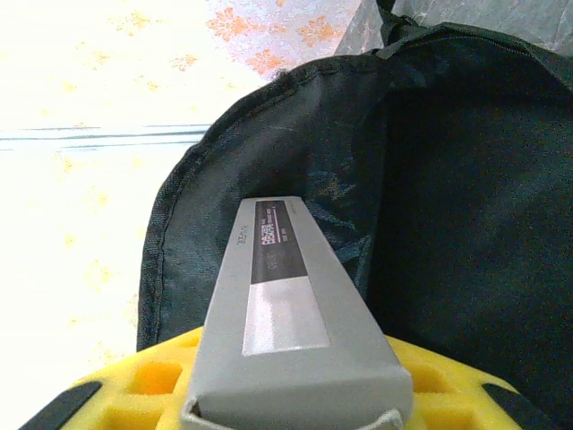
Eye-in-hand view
The distance from the camera to the spot at 262,408 comes out to 5.2cm.
In camera coordinates, the spot at 104,245 has a depth of 64.1cm.
Subtracting the depth of the spot at 176,29 from that of the spot at 25,388 gives 10.7cm.
The segment joining the spot at 158,90 and the spot at 176,29 has a length of 14.6cm.
